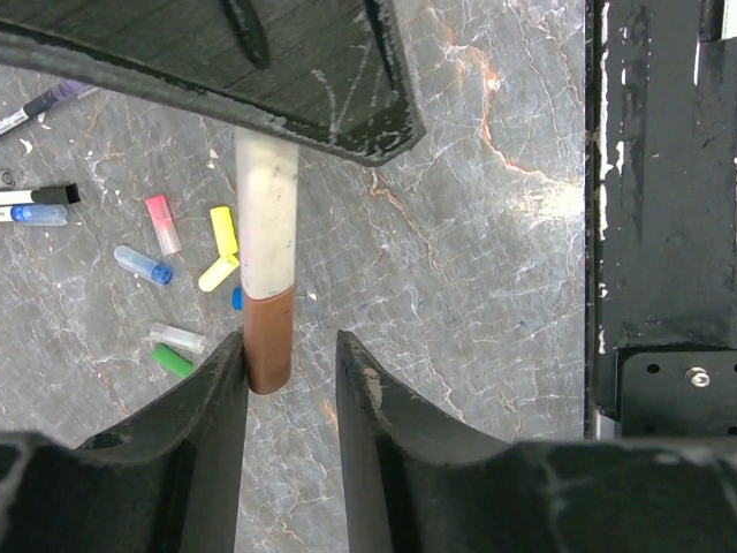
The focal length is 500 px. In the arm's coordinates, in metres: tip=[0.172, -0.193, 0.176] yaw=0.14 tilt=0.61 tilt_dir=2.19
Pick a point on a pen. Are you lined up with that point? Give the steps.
Pen: pixel (44, 216)
Going straight down, the gripper lands at: (380, 217)
Gap right in the picture ≈ -0.239 m
Gap up in the picture ≈ -0.010 m
Picture right, in the arm's axes = (cos(yaw), sin(yaw)) = (cos(0.14), sin(0.14)) = (0.990, 0.140)
Picture up, in the arm's axes = (-sin(yaw), cos(yaw)) = (-0.140, 0.990)
Move = gap right · picture right + gap up · picture up = -0.239 · (0.990, 0.140) + (-0.010) · (-0.140, 0.990) = (-0.235, -0.043) m
Goal = tip + move = (0.172, -0.193) + (-0.235, -0.043) = (-0.063, -0.236) m
Distance to move = √((-0.235)² + (-0.043)²) = 0.239 m
Lined up (within 0.02 m)? 0.239 ≥ 0.02, so no
